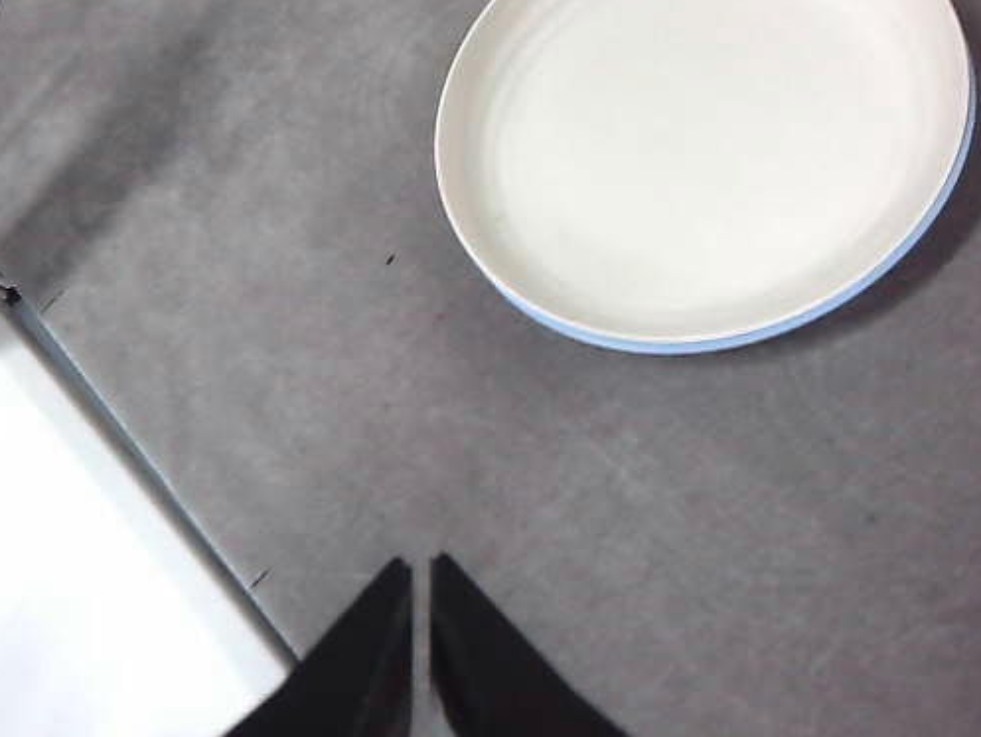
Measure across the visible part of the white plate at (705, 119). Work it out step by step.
True size ≈ 20.5 cm
Edges: (437, 127), (972, 127)
Size in pixels = 972 − 437 = 535 px
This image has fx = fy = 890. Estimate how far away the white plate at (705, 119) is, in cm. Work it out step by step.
Distance = focal length × true size / size in pixels = 890 × 20.5 / 535 = 34.1 cm
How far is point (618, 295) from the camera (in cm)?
36.1
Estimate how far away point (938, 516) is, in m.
0.295
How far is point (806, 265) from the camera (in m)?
0.335
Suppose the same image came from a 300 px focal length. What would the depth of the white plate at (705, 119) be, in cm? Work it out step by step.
Distance = focal length × true size / size in pixels = 300 × 20.5 / 535 = 11.5 cm
